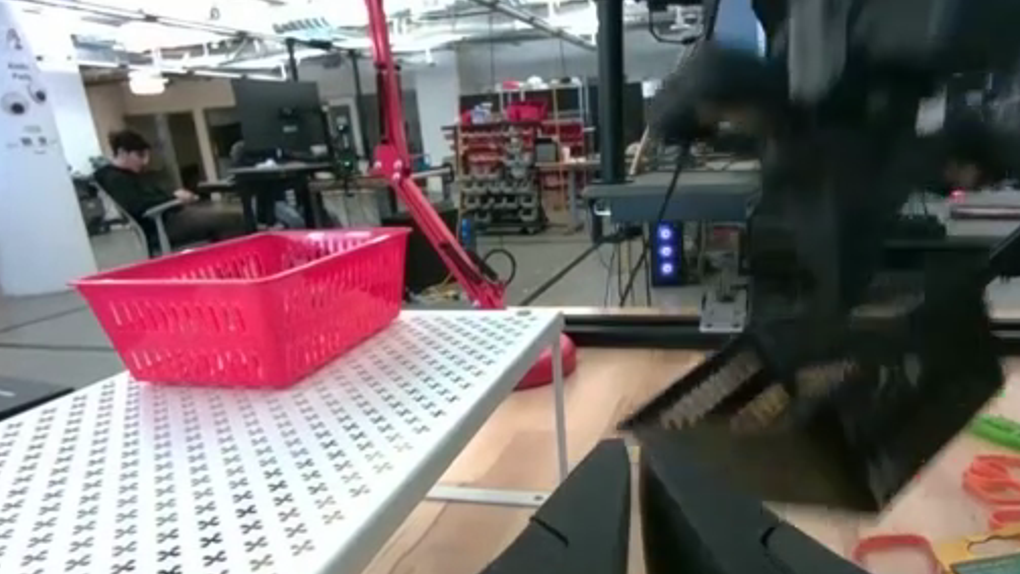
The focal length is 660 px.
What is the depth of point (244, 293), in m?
0.300
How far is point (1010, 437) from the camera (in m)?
0.499
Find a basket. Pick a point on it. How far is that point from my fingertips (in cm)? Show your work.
Where the fingertips would meet: at (634, 462), depth ≈ 11.0 cm
Basket: at (232, 313), depth ≈ 30.6 cm
Ahead = object depth − fingertip depth = 30.6 − 11.0 = 19.6 cm
Right of the fingertips ≈ -17.0 cm
Down from the fingertips ≈ -3.5 cm
Distance = √(ahead² + right² + down²) = √(19.6² + (-17.0)² + (-3.5)²) = 26.2 cm
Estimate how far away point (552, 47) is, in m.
4.294
